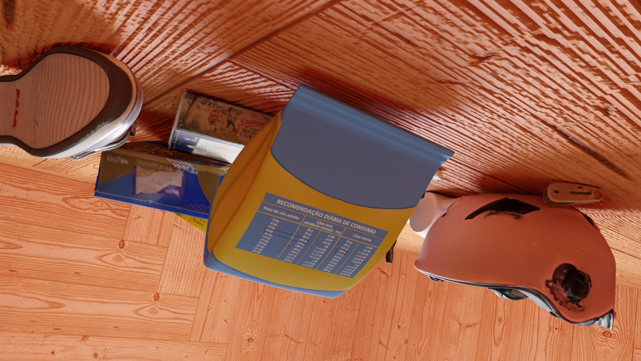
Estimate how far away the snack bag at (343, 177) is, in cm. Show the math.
Edges: (362, 110), (283, 288)
True size ~ 18.2 cm
Size in the image = sqrt((362 - 283)**2 + (288 - 110)**2) = 195 px
Focal length ~ 460 px
Distance from the camera = focal length * true size / size in the image = 460 * 18.2 / 195 = 42.9 cm
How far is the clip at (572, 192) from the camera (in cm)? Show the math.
Edges: (543, 193), (602, 192)
True size ~ 6.7 cm
Size in the image = sqrt((602 - 543)**2 + (193 - 192)**2) = 59 px
Distance from the camera = focal length * true size / size in the image = 460 * 6.7 / 59 = 52.2 cm
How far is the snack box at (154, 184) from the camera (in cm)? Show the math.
Edges: (100, 162), (217, 187)
True size ~ 17.1 cm
Size in the image = sqrt((217 - 100)**2 + (187 - 162)**2) = 120 px
Distance from the camera = focal length * true size / size in the image = 460 * 17.1 / 120 = 65.6 cm
